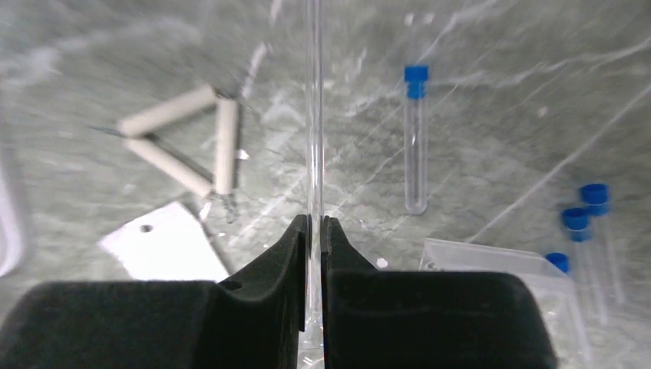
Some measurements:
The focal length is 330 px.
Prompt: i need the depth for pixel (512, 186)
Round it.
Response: Depth: 0.20 metres.

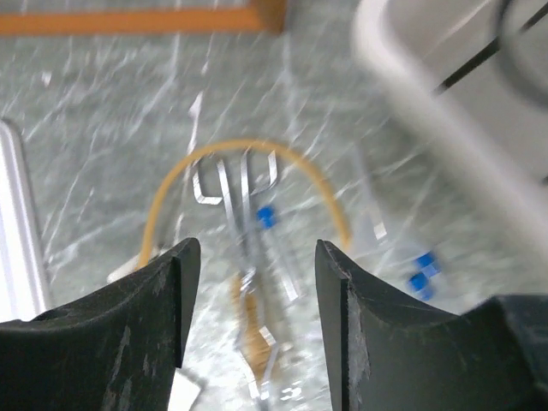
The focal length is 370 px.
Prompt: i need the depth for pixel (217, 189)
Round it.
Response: Depth: 0.34 metres.

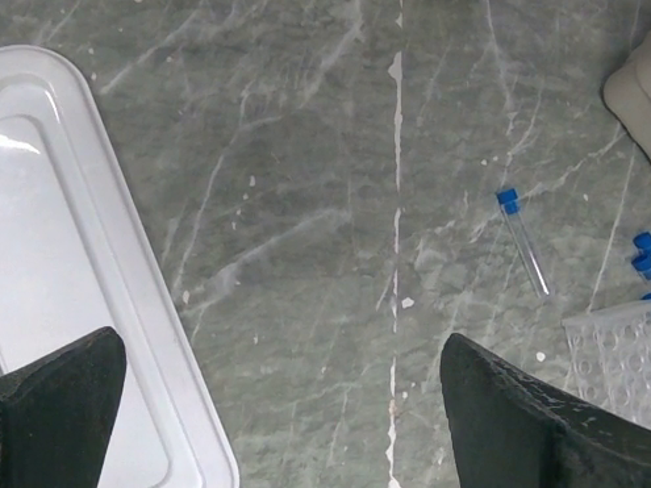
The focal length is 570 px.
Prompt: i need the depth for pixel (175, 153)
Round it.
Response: Depth: 0.34 metres.

